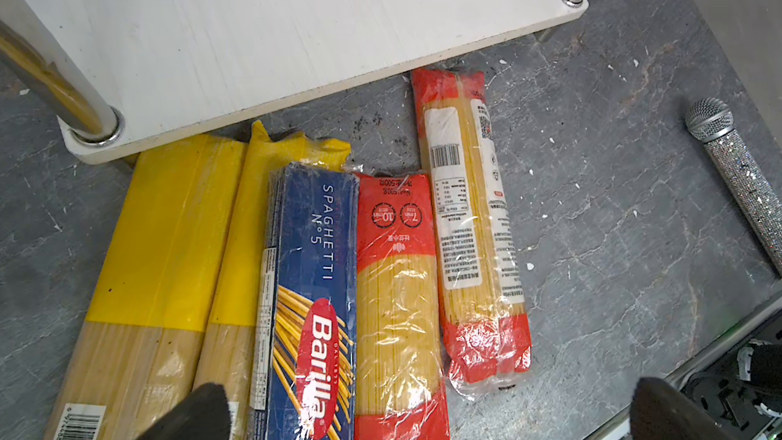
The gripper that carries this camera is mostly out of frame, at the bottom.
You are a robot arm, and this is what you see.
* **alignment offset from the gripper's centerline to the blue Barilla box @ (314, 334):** left 7.9 cm and down 13.5 cm
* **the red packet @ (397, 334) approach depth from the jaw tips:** 18.2 cm
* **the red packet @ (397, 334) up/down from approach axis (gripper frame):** down 16.9 cm
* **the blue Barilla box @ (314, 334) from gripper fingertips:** 21.7 cm
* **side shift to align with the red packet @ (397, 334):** left 2.4 cm
